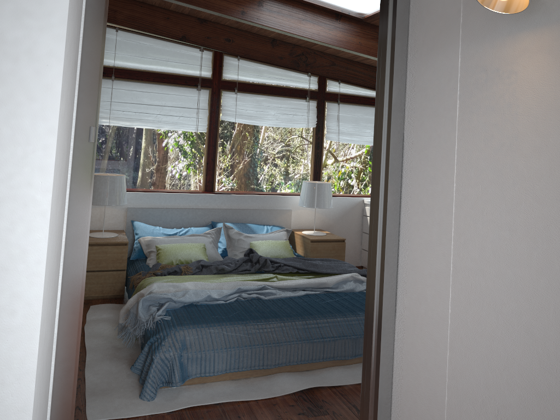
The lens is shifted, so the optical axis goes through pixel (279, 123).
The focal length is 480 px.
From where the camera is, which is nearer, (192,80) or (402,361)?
(402,361)

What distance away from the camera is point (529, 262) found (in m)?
1.04

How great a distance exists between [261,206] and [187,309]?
2332 millimetres

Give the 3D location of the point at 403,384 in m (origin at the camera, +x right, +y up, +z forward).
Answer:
(0.36, -0.77, 1.40)

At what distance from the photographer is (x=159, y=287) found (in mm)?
3467

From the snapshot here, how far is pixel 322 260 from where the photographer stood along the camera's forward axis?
4.47m

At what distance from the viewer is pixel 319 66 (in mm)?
6088

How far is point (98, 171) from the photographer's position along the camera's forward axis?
5.04 metres

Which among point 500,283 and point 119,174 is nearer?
point 500,283

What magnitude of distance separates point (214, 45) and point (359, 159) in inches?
93.1

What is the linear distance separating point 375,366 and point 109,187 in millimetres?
3575

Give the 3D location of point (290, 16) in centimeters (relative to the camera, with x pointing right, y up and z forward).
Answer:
(10, 99, 442)

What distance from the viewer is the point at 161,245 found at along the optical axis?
448 cm

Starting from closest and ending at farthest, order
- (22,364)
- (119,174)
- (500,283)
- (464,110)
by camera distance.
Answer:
(22,364)
(500,283)
(464,110)
(119,174)

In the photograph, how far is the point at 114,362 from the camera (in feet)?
9.92

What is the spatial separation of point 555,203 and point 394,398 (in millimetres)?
826

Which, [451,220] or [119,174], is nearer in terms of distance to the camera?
[451,220]

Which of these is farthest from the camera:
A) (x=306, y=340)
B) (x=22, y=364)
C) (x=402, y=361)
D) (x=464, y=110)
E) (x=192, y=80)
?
(x=192, y=80)

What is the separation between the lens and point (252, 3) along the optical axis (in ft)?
14.1

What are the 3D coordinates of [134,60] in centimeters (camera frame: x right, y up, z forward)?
(-158, 69, 519)

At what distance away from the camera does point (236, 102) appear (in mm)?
5566

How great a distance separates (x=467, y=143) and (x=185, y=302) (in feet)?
8.62

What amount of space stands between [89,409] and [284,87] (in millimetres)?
4012
